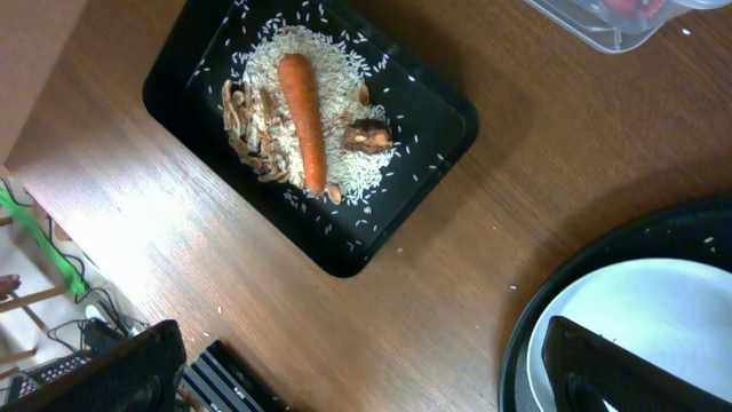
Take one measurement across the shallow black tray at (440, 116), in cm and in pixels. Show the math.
Real span: about 19.5 cm
Edge pixels: (231, 185), (371, 25)
Span in the image = sqrt((371 - 231)^2 + (185 - 25)^2) = 213 px
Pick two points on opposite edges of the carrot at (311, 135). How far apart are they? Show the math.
Real span: about 11.9 cm
Edge pixels: (291, 54), (324, 188)
Span in the image = sqrt((324 - 291)^2 + (188 - 54)^2) = 138 px
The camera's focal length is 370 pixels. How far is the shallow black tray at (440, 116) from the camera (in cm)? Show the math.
Distance = focal length * real span / span in the image = 370 * 19.5 / 213 = 33.9 cm
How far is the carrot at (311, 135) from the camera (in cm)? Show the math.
Distance = focal length * real span / span in the image = 370 * 11.9 / 138 = 31.9 cm
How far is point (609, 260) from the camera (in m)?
0.304
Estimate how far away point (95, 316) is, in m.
1.659
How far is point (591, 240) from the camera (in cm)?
31.1
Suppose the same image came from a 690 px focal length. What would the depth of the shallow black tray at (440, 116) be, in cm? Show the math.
Distance = focal length * real span / span in the image = 690 * 19.5 / 213 = 63.2 cm
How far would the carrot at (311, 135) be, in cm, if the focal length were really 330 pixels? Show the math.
Distance = focal length * real span / span in the image = 330 * 11.9 / 138 = 28.5 cm
